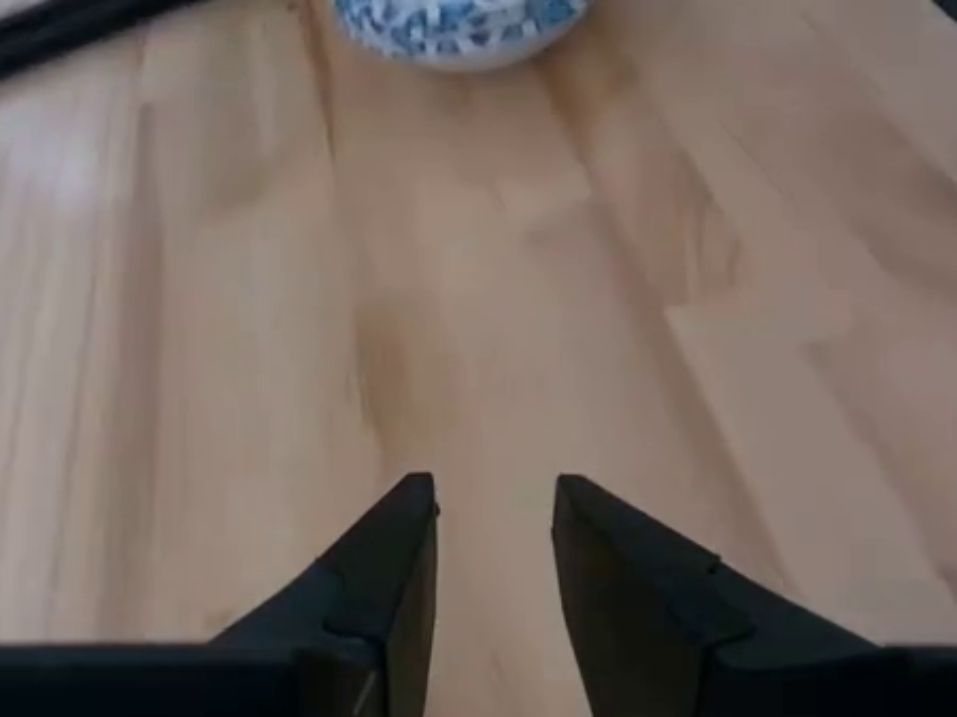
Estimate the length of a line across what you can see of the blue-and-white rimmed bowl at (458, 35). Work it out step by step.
Physical size ≈ 12.5 cm
Edge pixels: (349, 36), (562, 36)
Apparent size = 562 - 349 = 213 px
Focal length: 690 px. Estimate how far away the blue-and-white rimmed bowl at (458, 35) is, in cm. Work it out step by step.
Distance from the camera = focal length · physical size / apparent size = 690 · 12.5 / 213 = 40.5 cm
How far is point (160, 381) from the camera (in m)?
0.37
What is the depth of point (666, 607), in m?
0.07
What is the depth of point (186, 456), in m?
0.34
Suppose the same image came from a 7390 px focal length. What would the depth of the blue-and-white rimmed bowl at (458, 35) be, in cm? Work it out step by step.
Distance from the camera = focal length · physical size / apparent size = 7390 · 12.5 / 213 = 433.7 cm
